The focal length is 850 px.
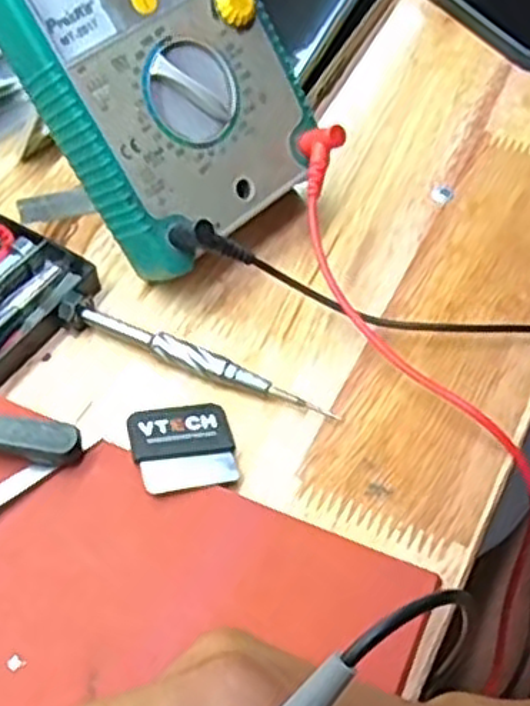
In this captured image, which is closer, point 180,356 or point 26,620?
point 26,620

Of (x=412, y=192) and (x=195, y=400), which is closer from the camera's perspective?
(x=195, y=400)

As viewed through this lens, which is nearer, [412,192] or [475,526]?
[475,526]

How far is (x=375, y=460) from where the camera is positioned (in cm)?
32.9

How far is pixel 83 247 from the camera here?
414mm

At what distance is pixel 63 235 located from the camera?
16.43 inches

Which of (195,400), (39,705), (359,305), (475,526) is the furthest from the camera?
(359,305)

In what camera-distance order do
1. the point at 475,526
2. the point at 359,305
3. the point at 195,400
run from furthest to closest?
the point at 359,305
the point at 195,400
the point at 475,526

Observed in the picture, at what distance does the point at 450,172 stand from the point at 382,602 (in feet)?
0.782

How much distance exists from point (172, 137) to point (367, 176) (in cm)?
11.6

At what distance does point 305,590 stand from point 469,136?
0.272m

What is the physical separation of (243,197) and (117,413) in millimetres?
112

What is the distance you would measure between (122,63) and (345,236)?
4.99 inches

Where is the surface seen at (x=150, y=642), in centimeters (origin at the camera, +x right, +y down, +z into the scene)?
(-3.8, 9.7, 27.3)

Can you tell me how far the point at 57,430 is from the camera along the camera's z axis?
1.033ft

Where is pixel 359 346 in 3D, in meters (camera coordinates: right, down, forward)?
(0.040, -0.002, 0.362)

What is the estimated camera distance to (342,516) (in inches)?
12.34

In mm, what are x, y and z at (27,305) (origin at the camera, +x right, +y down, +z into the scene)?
(-104, -21, 370)

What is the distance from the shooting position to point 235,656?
19.1 centimetres

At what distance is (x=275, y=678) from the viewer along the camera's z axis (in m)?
0.190

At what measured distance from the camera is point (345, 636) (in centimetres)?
27.4

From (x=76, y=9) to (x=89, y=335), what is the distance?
128 millimetres

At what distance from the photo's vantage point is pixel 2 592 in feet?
0.939
